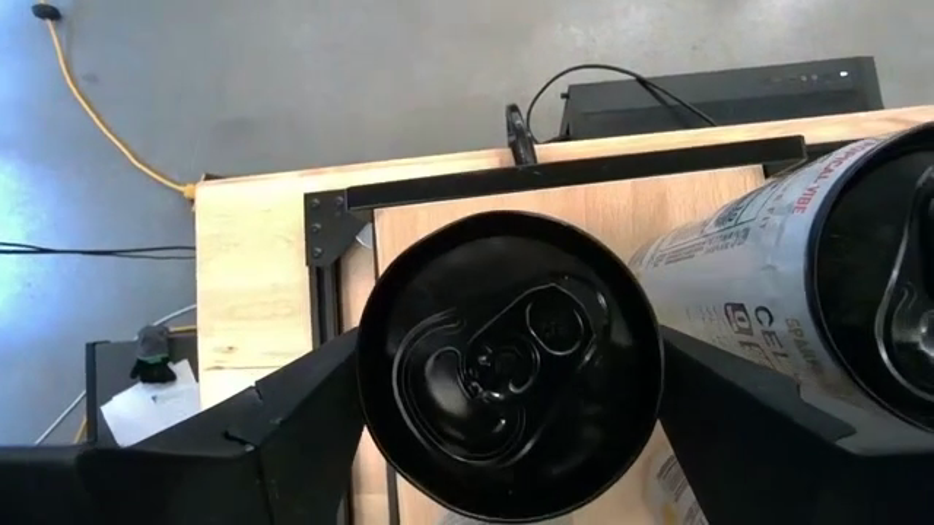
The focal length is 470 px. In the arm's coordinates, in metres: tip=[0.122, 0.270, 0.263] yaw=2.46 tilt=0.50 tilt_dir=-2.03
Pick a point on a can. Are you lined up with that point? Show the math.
Can: at (785, 279)
Going straight down, the gripper lands at: (513, 348)
Error right in the image ≈ 0.050 m
Error up in the image ≈ 0.013 m
Image right, in the arm's axes = (cos(yaw), sin(yaw)) = (cos(2.46), sin(2.46)) = (-0.777, 0.630)
Image up, in the arm's axes = (-sin(yaw), cos(yaw)) = (-0.630, -0.777)
Move = error right × image right + error up × image up = 0.050 × (-0.777, 0.630) + 0.013 × (-0.630, -0.777) = (-0.047, 0.021) m
New position = tip + move = (0.122, 0.270) + (-0.047, 0.021) = (0.075, 0.291) m
Distance to move = √((-0.047)² + 0.021²) = 0.051 m
Lined up (within 0.02 m)? 0.051 ≥ 0.02, so no
